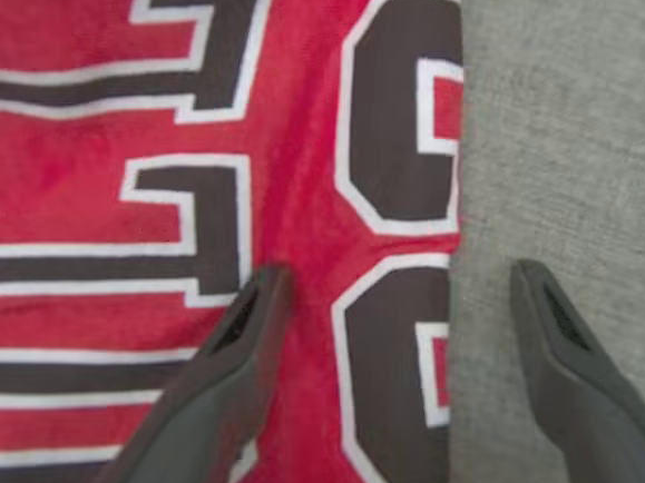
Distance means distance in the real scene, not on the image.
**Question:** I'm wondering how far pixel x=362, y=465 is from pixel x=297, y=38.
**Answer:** roughly 7.6 centimetres

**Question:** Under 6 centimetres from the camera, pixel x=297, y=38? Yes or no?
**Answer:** no

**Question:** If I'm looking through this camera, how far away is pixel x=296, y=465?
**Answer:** roughly 9.7 centimetres

